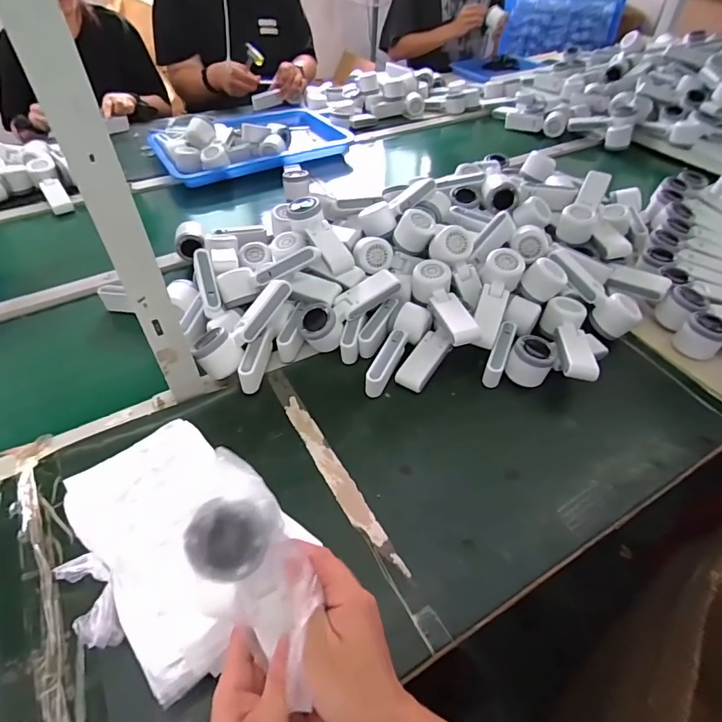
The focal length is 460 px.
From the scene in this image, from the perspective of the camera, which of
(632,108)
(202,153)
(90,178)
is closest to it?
(90,178)

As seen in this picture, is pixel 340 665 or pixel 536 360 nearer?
pixel 340 665

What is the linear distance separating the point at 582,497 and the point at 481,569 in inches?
5.87

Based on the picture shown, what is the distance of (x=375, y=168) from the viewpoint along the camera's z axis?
6.313 ft

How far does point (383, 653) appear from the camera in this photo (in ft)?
1.05

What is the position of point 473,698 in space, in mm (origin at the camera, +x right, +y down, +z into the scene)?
(162, 488, 671)

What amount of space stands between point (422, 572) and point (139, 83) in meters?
1.65

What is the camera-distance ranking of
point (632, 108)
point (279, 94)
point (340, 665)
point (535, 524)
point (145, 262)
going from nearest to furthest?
point (340, 665) < point (145, 262) < point (535, 524) < point (632, 108) < point (279, 94)

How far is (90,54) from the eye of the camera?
1.36 meters

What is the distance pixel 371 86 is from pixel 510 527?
4.439 ft

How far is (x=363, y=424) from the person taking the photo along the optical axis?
0.61m

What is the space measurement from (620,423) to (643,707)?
1.215ft

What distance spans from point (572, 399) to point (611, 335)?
152 millimetres

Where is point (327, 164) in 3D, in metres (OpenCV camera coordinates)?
(-0.092, -0.542, 1.269)

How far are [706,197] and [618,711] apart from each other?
0.97 meters

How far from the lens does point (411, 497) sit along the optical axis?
54.7 centimetres

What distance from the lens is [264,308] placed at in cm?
65.0

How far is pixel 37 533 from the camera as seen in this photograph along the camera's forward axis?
504 mm

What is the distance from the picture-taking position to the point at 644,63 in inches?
52.86

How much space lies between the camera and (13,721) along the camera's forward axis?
1.323ft

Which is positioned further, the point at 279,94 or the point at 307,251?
the point at 279,94

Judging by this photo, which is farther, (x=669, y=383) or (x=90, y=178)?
(x=669, y=383)

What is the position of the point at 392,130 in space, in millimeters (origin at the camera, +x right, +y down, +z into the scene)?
(93, -683, 1359)
